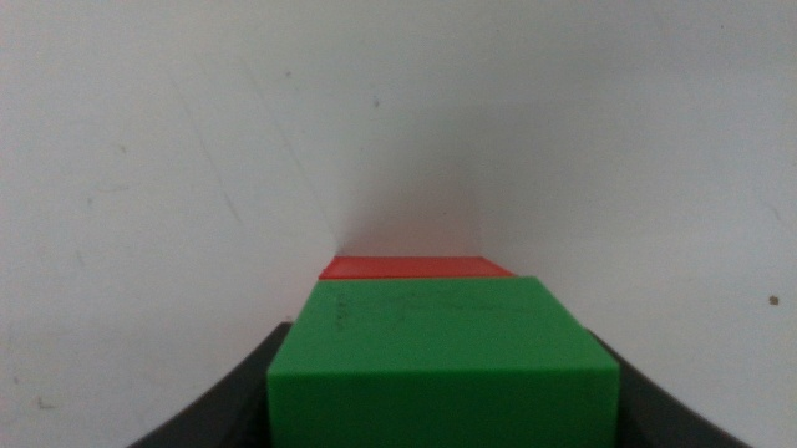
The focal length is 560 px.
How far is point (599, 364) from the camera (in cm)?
9.7
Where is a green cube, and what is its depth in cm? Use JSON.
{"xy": [443, 361], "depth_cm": 8.7}
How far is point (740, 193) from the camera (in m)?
0.19
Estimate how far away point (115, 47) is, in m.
0.17
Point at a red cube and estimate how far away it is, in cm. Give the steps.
Position in the image: (415, 266)
Edge pixels: (325, 268), (504, 268)
Apparent size = 504 - 325 = 179 px
Actual size ≈ 5.7 cm
Distance from the camera = focal length * actual size / apparent size = 560 * 5.7 / 179 = 17.8 cm
